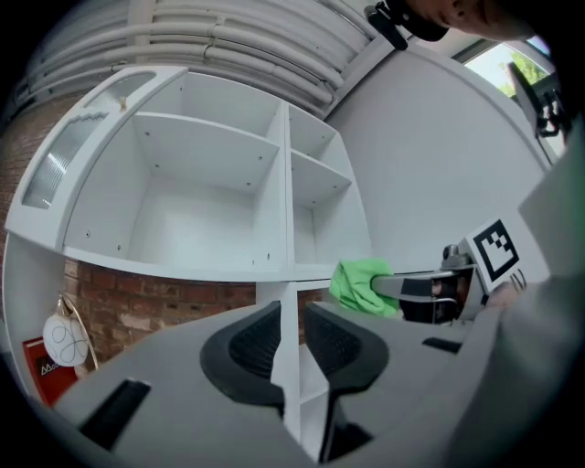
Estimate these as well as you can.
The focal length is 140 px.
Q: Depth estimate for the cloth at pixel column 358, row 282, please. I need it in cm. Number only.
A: 17.0
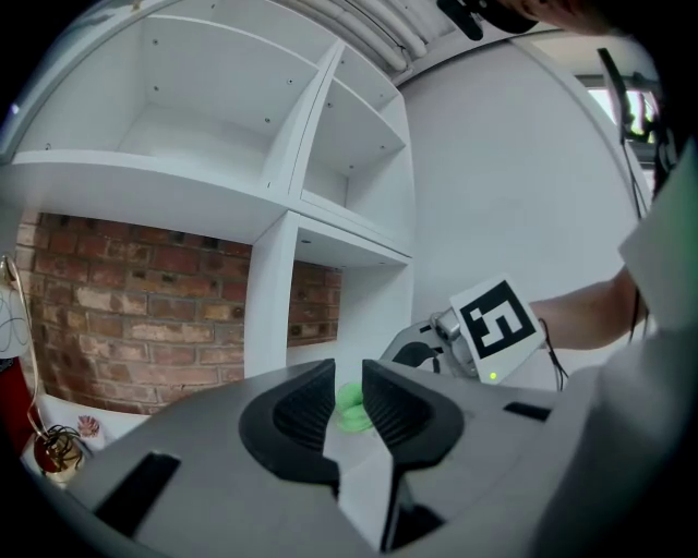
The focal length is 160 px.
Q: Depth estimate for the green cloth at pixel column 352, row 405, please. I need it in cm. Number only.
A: 17.2
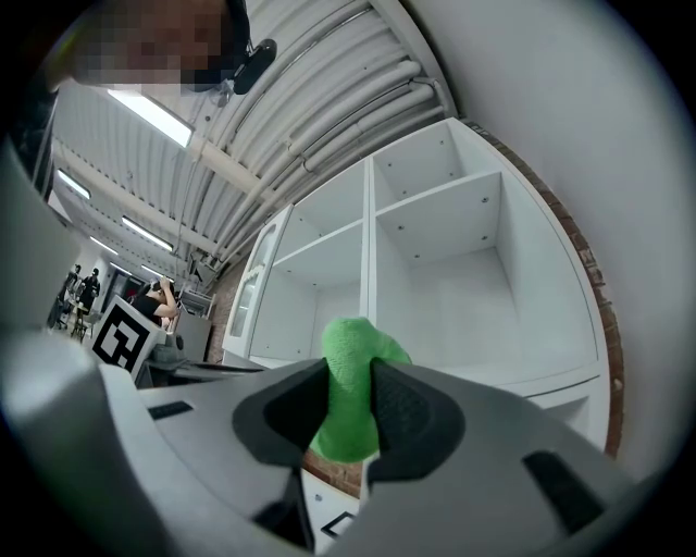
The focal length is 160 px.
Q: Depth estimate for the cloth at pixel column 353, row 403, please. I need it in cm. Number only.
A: 8.7
